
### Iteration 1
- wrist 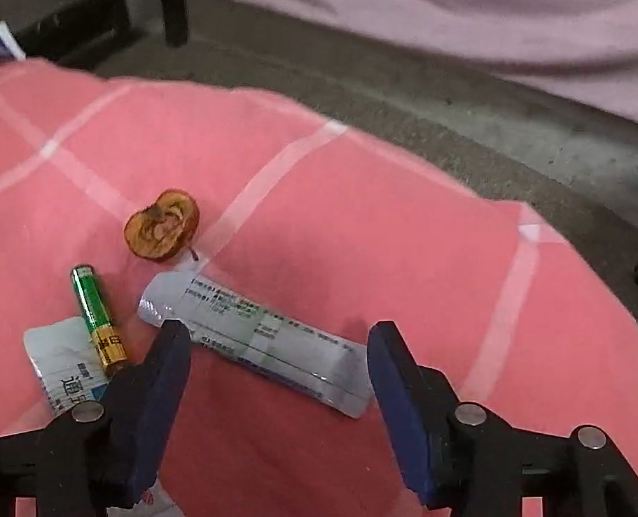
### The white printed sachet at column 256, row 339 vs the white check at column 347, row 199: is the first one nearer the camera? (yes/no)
yes


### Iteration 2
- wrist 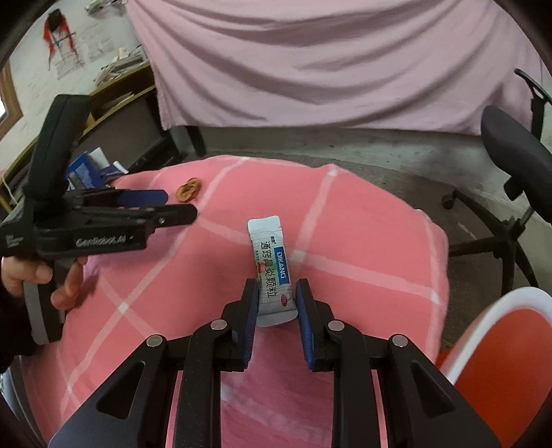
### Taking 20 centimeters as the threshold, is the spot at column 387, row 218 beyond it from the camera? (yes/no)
no

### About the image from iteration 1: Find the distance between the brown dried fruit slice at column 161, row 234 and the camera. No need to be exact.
approximately 15 centimeters

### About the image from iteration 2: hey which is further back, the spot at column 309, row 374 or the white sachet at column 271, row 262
the white sachet at column 271, row 262

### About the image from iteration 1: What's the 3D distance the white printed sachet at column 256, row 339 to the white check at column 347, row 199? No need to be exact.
approximately 7 centimeters

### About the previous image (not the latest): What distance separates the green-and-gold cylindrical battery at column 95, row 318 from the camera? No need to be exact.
approximately 13 centimeters

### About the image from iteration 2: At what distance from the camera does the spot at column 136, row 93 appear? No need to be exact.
approximately 73 centimeters

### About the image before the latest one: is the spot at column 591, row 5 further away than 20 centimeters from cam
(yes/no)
yes

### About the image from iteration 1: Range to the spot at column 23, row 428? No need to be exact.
approximately 10 centimeters

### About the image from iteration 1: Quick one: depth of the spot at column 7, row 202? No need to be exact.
approximately 15 centimeters

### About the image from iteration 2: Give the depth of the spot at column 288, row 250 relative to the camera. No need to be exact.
approximately 15 centimeters

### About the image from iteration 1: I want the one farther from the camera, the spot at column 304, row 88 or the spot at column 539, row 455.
the spot at column 304, row 88

